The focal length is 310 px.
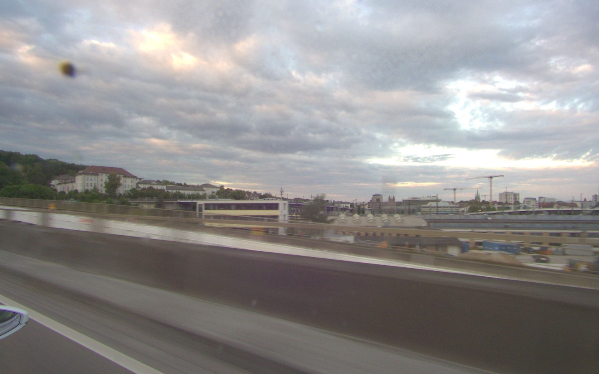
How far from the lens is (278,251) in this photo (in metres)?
11.9

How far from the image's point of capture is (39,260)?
20.8 feet

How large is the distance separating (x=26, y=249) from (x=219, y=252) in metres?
7.19

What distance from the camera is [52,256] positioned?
6.26 meters

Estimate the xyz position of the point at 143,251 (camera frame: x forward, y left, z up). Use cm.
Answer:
(468, 238, -86)

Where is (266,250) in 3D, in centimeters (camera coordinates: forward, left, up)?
(1220, 133, -221)

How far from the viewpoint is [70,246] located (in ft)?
19.4

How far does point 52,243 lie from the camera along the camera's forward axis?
6368 mm

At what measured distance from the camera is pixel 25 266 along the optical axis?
5736 millimetres

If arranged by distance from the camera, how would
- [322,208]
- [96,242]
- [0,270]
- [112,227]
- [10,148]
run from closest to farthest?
1. [96,242]
2. [0,270]
3. [10,148]
4. [112,227]
5. [322,208]

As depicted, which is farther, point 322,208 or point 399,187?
point 322,208

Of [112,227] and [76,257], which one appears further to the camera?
[112,227]

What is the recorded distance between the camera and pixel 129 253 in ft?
16.1

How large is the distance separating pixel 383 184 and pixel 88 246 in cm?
1228

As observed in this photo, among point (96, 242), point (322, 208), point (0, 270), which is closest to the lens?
point (96, 242)

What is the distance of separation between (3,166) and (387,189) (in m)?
14.3

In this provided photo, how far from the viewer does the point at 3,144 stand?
965cm

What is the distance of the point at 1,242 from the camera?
7855mm

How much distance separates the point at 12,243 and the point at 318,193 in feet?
199

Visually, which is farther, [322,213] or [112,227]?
[322,213]

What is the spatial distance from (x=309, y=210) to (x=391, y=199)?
50.2m

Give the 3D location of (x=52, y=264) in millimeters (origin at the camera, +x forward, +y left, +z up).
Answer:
(5919, 4777, -1337)

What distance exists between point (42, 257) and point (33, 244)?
0.77 metres
